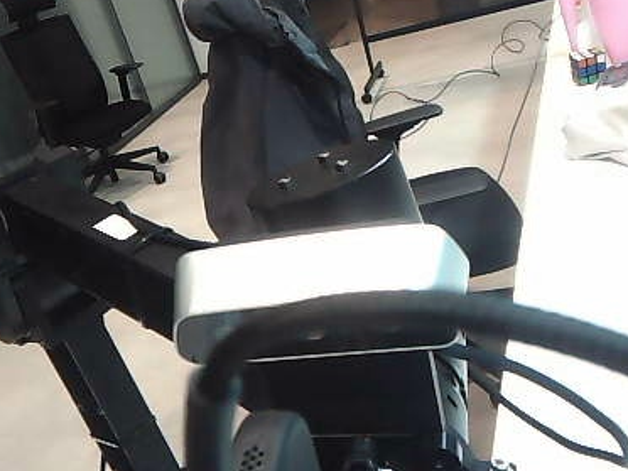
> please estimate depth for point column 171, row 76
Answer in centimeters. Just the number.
550.8
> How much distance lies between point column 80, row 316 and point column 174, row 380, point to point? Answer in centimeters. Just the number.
199.3
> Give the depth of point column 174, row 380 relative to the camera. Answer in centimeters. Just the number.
246.6
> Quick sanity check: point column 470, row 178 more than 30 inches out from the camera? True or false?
True.
